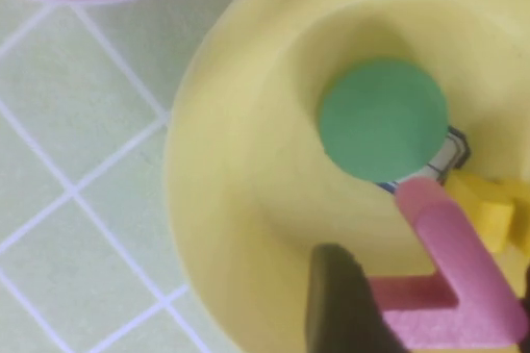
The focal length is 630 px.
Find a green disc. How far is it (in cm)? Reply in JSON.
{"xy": [381, 119], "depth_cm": 18.1}
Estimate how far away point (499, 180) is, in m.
0.189
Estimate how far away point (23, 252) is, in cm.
22.4
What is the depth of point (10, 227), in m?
0.221
